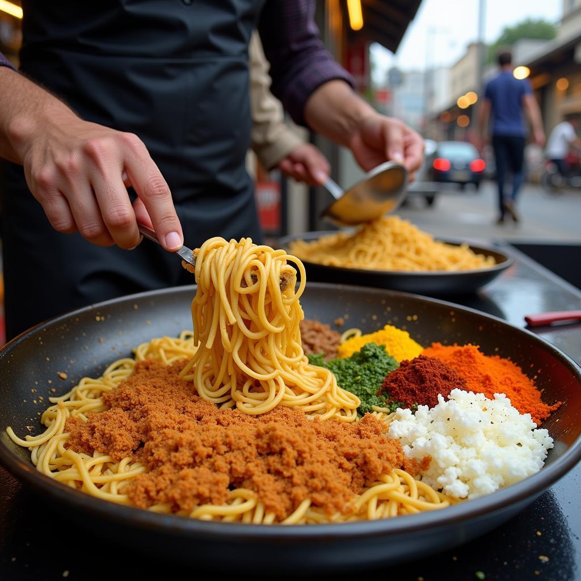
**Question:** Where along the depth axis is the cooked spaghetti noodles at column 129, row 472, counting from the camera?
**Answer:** About 57.6 centimeters from the camera.

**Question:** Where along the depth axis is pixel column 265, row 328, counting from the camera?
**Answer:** About 68.6 centimeters from the camera.

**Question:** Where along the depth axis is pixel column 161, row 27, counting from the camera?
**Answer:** About 84.8 centimeters from the camera.

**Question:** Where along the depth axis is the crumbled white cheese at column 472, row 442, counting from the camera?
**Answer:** About 57.6 centimeters from the camera.

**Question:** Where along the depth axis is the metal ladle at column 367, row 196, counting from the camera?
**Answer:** About 97.5 centimeters from the camera.

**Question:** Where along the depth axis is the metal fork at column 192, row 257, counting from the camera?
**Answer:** About 69.1 centimeters from the camera.

